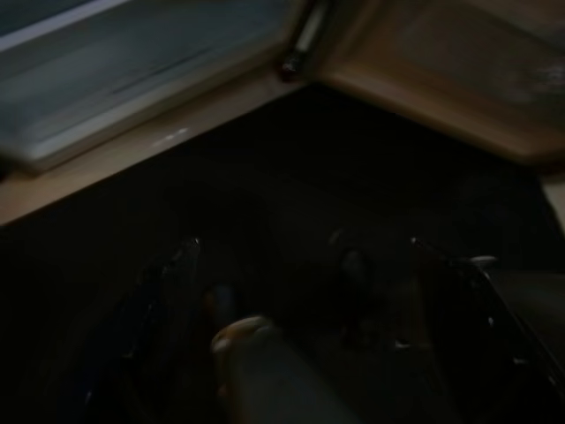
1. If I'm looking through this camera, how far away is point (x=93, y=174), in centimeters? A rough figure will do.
Around 62 centimeters.
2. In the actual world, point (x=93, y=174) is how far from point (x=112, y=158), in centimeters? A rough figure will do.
Around 4 centimeters.
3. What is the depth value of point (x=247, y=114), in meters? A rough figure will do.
Around 0.67 meters.
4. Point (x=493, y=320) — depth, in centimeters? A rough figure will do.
Around 7 centimeters.
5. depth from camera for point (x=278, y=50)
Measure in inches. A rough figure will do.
Around 26 inches.
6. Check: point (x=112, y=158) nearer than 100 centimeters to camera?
Yes.
